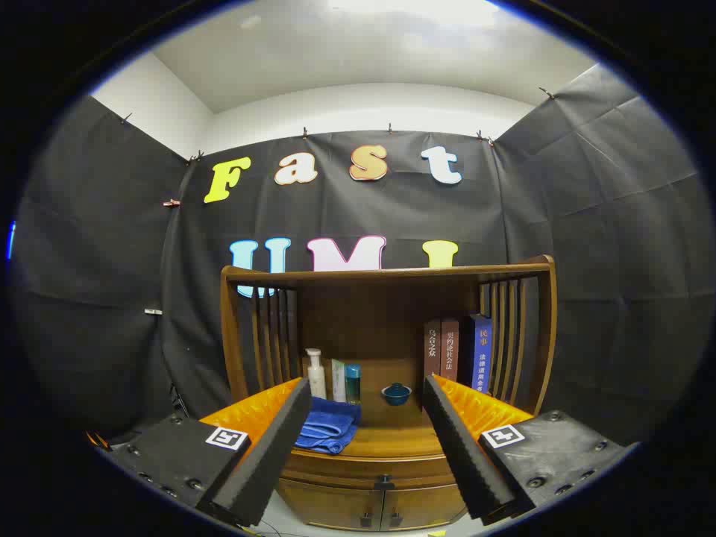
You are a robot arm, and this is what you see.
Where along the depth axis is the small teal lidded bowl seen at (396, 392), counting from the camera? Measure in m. Roughly 0.529 metres.
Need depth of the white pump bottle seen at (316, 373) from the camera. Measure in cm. Roughly 55.5 centimetres.
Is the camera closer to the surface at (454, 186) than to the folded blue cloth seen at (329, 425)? No.
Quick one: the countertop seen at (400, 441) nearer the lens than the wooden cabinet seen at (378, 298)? Yes.
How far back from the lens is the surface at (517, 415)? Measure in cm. Roughly 7.1 centimetres.
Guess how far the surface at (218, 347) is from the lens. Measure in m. Roughly 1.027 metres.
